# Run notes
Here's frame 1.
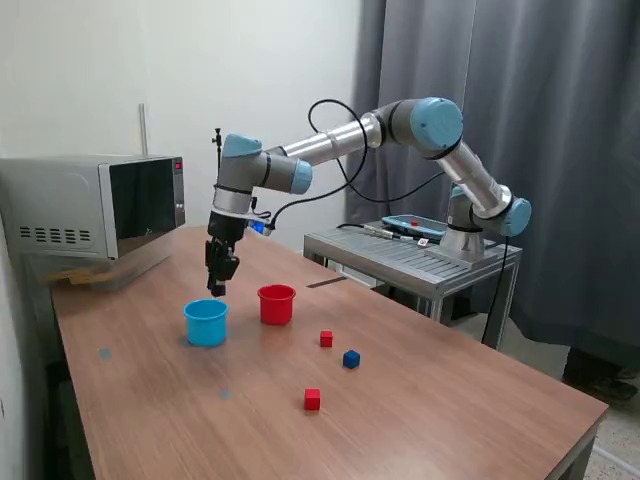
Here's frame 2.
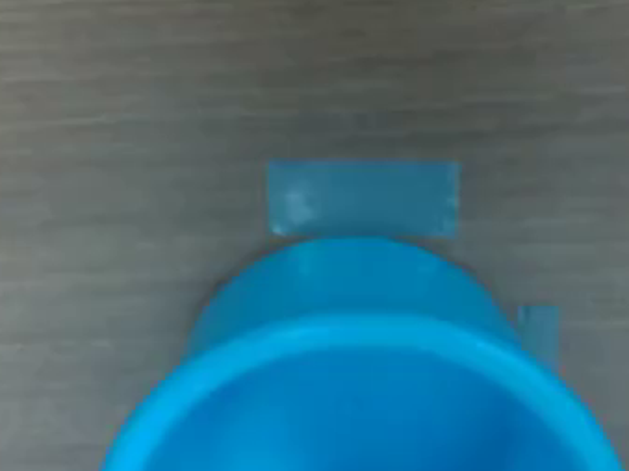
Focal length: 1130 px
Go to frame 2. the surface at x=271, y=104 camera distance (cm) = 25.5
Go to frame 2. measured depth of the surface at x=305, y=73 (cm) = 25.3
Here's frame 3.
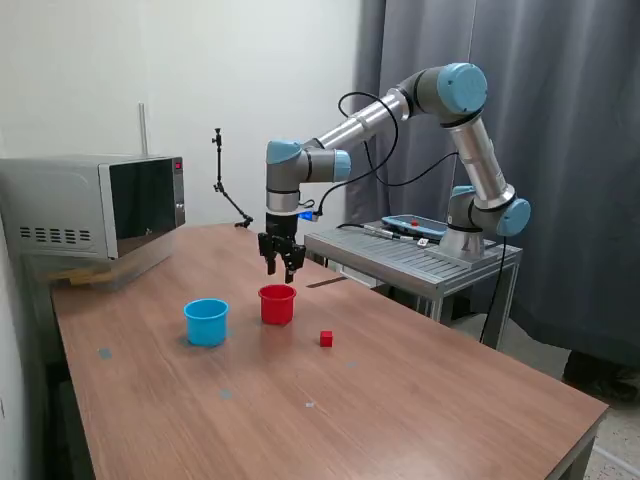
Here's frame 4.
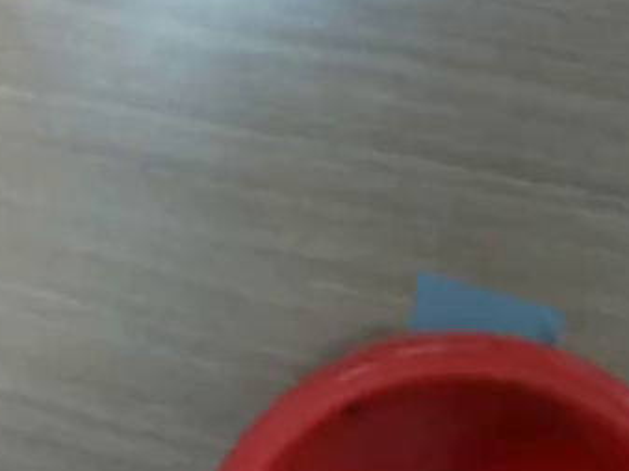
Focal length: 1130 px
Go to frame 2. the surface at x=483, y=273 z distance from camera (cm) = 26.6
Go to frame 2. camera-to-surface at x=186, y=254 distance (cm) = 26.5
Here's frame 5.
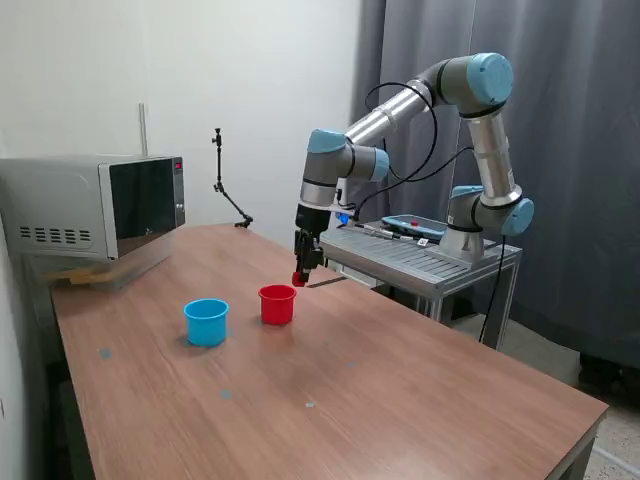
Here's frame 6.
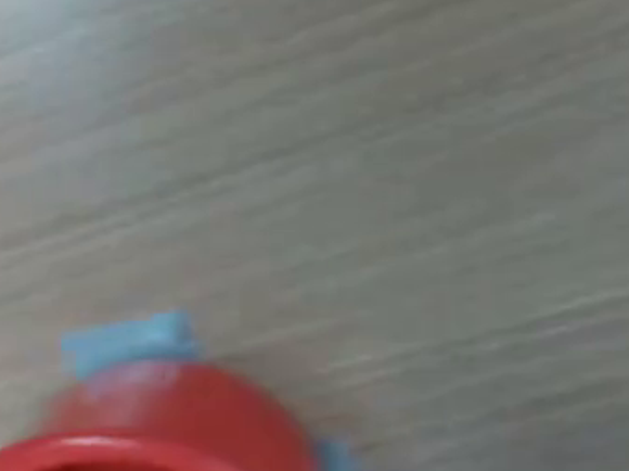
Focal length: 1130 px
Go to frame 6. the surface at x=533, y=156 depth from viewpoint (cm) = 27.7
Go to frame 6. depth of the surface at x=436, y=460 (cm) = 29.6
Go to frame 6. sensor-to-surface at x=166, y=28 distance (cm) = 27.4
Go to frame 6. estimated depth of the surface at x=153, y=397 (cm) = 25.5
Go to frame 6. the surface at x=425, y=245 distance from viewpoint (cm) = 28.3
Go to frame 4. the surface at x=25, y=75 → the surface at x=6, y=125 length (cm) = 1.2
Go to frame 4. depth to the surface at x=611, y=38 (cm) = 25.8
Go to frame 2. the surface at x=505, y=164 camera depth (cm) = 25.9
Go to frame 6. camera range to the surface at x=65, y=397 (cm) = 28.4
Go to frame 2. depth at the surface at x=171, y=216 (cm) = 26.3
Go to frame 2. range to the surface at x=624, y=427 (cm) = 27.8
